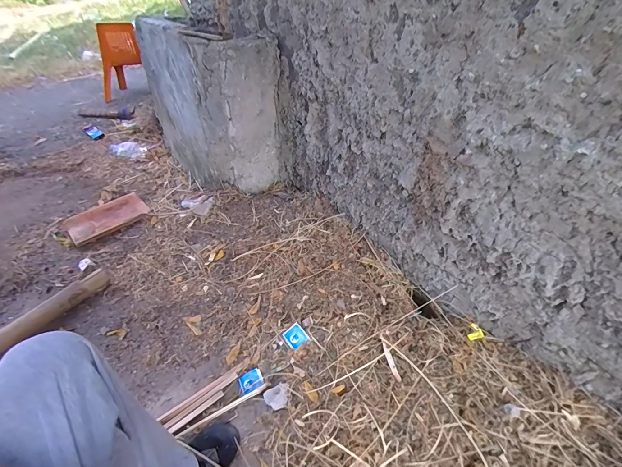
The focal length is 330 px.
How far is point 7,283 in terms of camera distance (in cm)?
109.4

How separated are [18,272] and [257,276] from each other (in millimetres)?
828

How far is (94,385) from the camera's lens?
42.2cm

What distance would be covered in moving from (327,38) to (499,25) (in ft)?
1.537

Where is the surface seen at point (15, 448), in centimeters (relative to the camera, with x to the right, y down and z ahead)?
(-33.0, 23.9, 36.6)

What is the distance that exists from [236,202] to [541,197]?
98.3cm

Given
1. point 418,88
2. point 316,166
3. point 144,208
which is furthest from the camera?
point 144,208

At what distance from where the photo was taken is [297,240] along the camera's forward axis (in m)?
1.158

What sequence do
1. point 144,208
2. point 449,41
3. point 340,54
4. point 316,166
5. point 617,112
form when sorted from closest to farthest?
point 617,112 < point 449,41 < point 340,54 < point 316,166 < point 144,208

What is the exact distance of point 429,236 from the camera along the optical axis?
950 millimetres

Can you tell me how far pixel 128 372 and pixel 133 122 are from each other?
4.881ft

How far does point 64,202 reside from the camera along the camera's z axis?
1.480 metres

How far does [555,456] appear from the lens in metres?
0.699

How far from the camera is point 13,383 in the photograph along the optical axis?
38.6 centimetres

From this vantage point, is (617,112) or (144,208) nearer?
(617,112)

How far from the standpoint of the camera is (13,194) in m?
1.524

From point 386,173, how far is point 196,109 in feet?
2.474

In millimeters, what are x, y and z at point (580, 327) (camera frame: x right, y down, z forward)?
(599, 209, 730)

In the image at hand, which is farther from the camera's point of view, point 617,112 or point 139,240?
point 139,240

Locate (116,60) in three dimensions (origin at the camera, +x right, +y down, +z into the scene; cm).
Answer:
(-123.9, -110.1, 209.8)

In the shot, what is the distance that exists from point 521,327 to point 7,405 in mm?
1013

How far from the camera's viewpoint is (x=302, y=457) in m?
0.727
